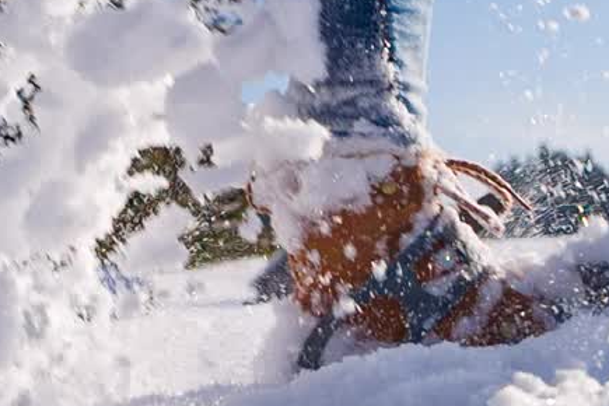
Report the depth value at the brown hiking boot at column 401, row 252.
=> 87.2 centimetres
